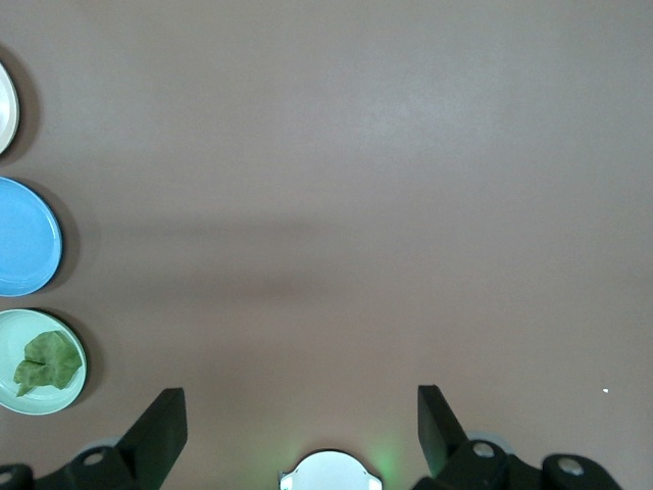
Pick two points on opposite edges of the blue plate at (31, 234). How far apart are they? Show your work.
Actual size ≈ 17.0 cm
Opposite edges: (31, 190), (31, 292)
Size in the image = 292 − 190 = 102 px
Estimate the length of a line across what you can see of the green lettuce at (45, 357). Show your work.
Actual size ≈ 9.1 cm
Opposite edges: (41, 334), (50, 384)
Size in the image = √((50 − 41)² + (384 − 334)²) = 51 px
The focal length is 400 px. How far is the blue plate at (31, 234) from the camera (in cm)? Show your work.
Depth = focal length × actual size / size in the image = 400 × 17.0 / 102 = 66.7 cm
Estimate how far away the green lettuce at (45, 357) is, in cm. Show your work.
Depth = focal length × actual size / size in the image = 400 × 9.1 / 51 = 71.4 cm
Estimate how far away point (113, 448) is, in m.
0.106
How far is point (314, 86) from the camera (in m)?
0.584
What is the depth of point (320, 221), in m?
0.629
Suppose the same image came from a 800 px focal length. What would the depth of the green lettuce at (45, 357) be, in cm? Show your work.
Depth = focal length × actual size / size in the image = 800 × 9.1 / 51 = 142.7 cm
